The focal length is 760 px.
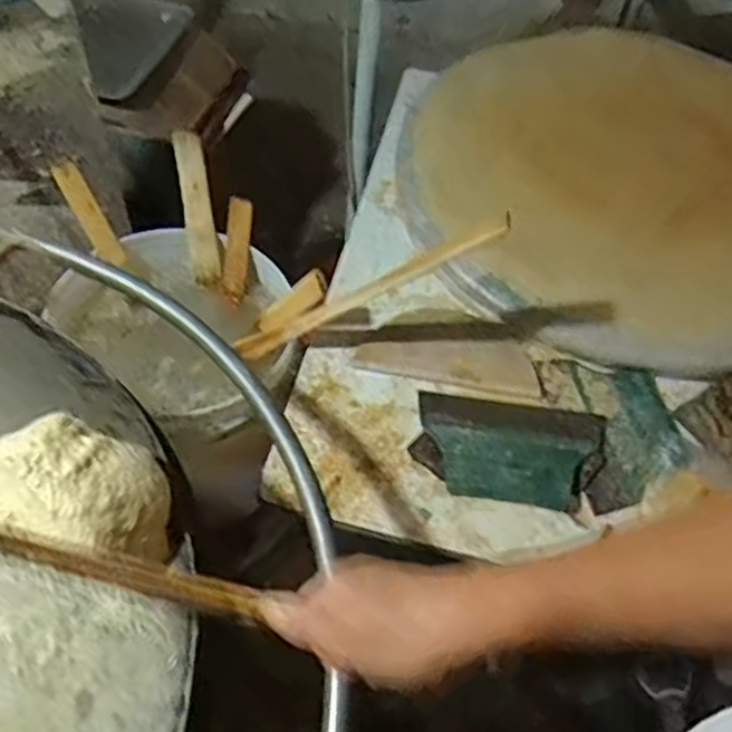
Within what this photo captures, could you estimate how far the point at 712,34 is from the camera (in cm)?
214.3

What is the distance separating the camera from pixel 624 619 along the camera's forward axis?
369 millimetres

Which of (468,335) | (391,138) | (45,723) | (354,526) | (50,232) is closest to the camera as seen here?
(45,723)

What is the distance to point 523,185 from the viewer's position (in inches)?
41.66

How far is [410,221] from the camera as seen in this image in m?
1.012

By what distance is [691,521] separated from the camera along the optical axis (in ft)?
1.242

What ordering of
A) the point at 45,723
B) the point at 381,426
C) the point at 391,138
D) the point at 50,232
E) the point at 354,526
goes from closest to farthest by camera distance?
the point at 45,723 < the point at 354,526 < the point at 381,426 < the point at 50,232 < the point at 391,138

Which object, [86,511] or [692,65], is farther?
[692,65]

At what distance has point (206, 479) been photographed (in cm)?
97.0

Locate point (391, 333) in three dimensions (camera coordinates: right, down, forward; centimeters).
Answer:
(3.0, -4.0, 91.8)

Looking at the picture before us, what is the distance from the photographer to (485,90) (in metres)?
1.060

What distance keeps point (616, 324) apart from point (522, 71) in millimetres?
413

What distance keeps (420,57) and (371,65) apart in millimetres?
1460

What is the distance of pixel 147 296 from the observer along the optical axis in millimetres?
690

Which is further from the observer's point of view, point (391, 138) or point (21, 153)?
point (391, 138)

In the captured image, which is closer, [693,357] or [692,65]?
[693,357]

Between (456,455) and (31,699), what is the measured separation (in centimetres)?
46.4

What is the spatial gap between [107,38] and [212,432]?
3.437 feet

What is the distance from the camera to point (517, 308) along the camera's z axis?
34.82 inches

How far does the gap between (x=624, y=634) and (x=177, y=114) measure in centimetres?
126.3

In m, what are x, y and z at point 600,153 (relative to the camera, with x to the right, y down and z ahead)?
(0.325, -0.295, 1.048)

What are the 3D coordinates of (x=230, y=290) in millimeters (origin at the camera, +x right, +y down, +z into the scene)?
(-174, -96, 969)

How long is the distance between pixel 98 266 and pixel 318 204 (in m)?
1.317
